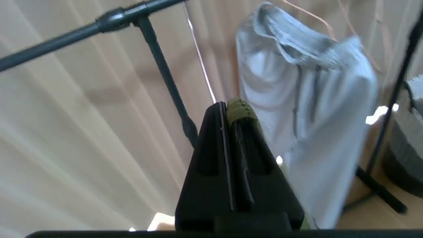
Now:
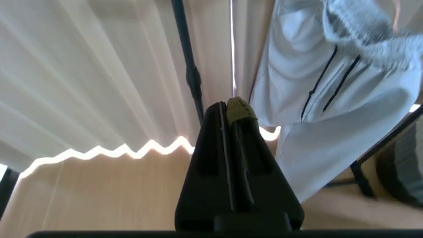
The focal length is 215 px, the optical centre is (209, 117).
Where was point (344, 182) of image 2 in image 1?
[363, 198]
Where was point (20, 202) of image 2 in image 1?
out of view
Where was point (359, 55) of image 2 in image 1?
[317, 66]
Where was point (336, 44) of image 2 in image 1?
[297, 65]
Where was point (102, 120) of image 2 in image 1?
[106, 207]
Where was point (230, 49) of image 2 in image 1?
[213, 102]
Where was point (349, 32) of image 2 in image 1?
[303, 53]
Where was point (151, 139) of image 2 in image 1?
[157, 213]
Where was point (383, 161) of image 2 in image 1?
[388, 163]
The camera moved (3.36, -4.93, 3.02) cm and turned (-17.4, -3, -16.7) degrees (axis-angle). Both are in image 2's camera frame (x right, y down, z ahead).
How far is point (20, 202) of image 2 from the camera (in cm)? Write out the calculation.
In image 1: out of view, so can't triangulate
Depth: about 118.1 cm
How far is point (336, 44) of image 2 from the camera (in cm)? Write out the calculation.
In image 1: (297, 65)
Lens distortion: small
With the camera's turn undone = (297, 65) rotated by (17.4, 3, 16.7) degrees = (344, 22)
Disparity in y = 22 - 44 = -22 px
Pixels from centre = 22 - 117 = -95 px
Depth = (focal length * move down - pixels from centre * move ahead) / disparity = (215 * (-4.93) - (-95) * 3.02) / (-22) = (-1059.95 - (-286.9)) / (-22) = -773.05 / (-22) = 35.1 cm
